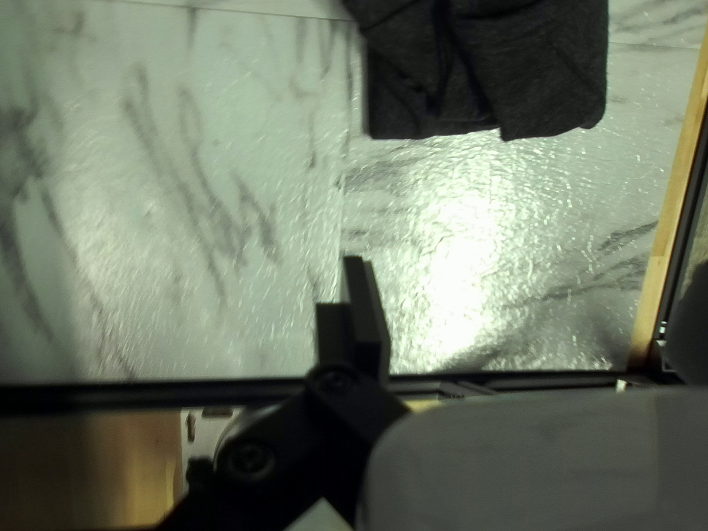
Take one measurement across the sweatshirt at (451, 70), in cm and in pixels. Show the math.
Real size ≈ 17.9 cm
Endpoints: (367, 70), (605, 70)
Size in the image = 605 - 367 = 238 px
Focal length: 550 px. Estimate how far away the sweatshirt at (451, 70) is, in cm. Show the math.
Depth = focal length * real size / size in the image = 550 * 17.9 / 238 = 41.4 cm
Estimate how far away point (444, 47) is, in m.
0.399
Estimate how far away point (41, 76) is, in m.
0.412
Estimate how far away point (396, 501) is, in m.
0.071
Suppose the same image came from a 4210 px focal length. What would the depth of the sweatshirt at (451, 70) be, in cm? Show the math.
Depth = focal length * real size / size in the image = 4210 * 17.9 / 238 = 316.6 cm
